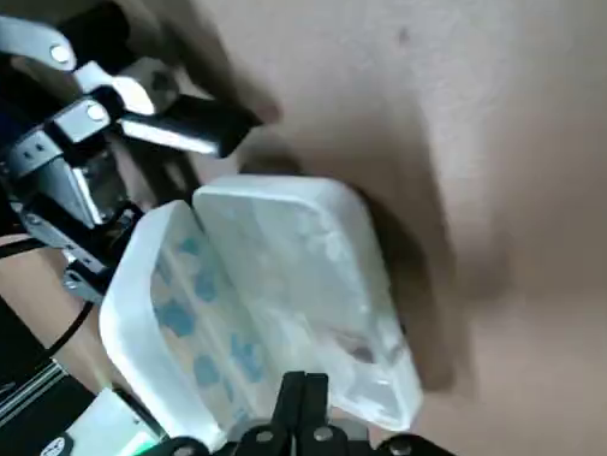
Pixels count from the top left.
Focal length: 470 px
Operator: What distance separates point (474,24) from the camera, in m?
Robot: ~0.095 meters.
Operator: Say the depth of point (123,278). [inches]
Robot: ~6.3 inches.
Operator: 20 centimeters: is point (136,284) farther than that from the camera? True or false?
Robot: False.
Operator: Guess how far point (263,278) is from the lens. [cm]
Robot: ~18.1 centimeters.
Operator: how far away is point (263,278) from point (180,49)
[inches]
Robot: ~3.4 inches.
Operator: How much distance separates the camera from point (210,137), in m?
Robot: ~0.151 meters.
